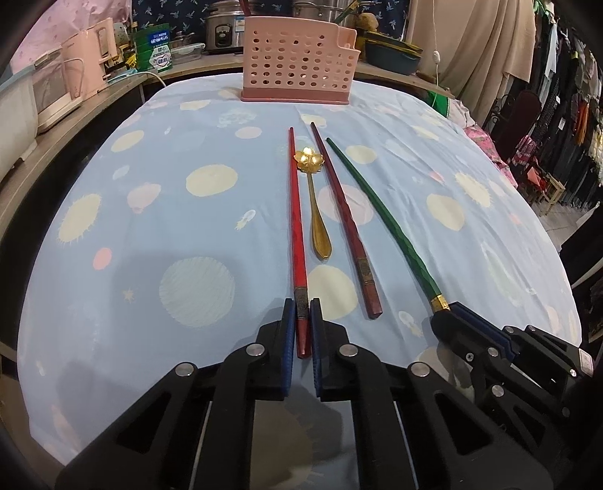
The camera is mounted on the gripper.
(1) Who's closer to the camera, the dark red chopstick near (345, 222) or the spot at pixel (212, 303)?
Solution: spot at pixel (212, 303)
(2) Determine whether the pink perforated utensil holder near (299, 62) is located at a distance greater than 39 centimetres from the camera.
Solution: Nope.
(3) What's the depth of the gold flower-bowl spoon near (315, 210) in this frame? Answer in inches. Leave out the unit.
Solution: 6.8
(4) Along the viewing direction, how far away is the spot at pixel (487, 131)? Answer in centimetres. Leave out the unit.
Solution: 86.2
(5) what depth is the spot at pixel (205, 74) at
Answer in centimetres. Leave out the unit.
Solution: 50.0
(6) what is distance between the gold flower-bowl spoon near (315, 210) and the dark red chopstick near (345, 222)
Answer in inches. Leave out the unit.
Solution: 1.0
